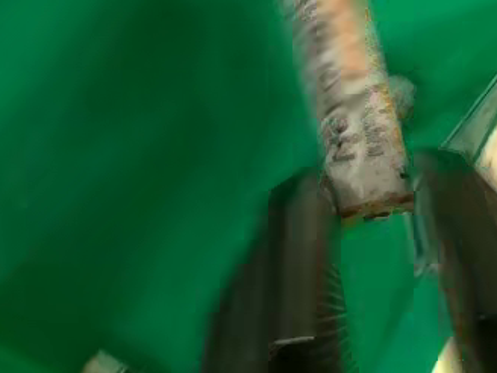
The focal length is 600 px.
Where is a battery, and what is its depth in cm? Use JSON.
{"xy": [344, 91], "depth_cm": 10.4}
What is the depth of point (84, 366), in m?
0.165
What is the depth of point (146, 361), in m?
0.170
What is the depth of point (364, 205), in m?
0.098
